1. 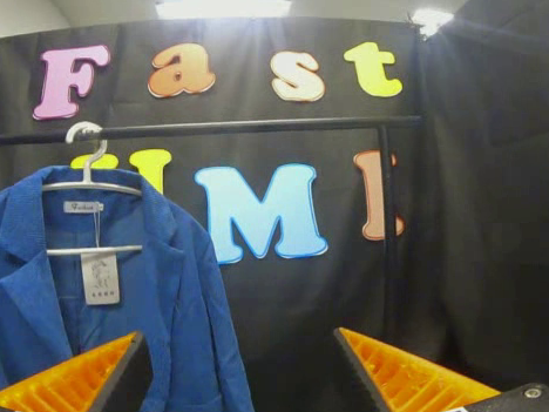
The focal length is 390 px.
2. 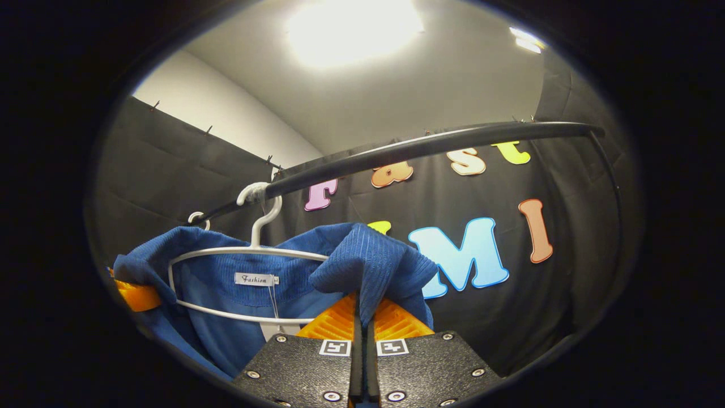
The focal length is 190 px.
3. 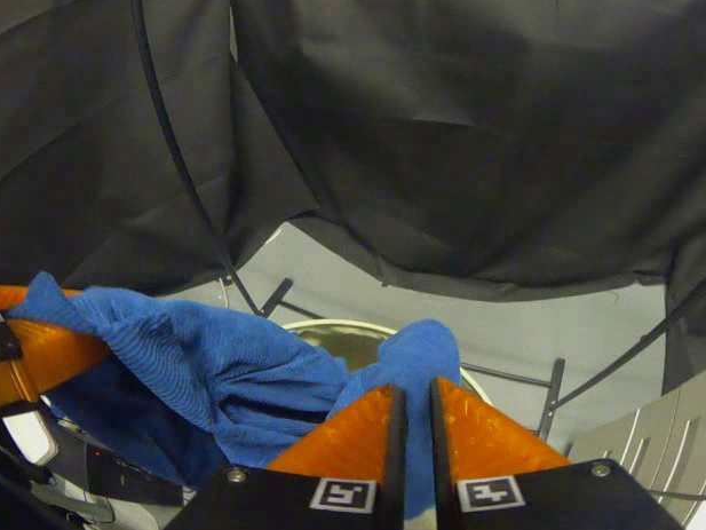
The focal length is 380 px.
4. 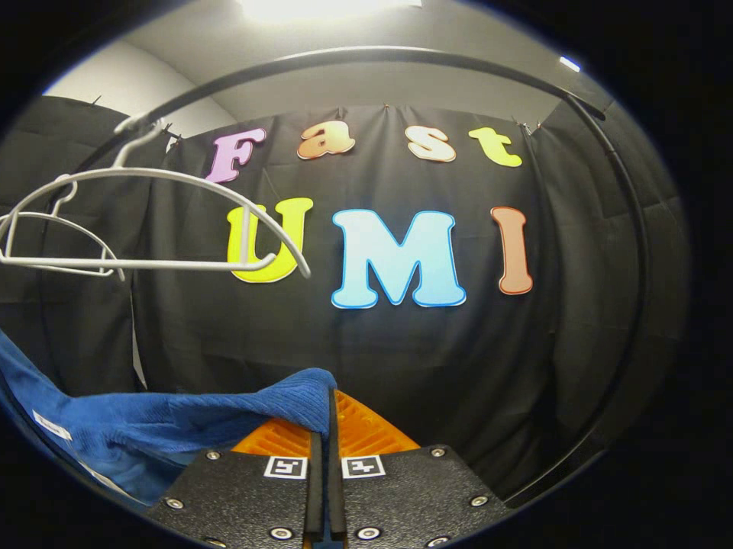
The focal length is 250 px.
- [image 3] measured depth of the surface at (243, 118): 86.8 cm
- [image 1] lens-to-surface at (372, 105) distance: 116.9 cm
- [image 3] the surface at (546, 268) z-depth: 96.5 cm
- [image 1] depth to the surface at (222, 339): 56.0 cm
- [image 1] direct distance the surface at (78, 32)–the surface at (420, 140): 129.4 cm
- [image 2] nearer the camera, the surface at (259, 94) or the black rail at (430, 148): the black rail at (430, 148)
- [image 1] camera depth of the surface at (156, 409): 46.9 cm
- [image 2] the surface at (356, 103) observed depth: 191.1 cm
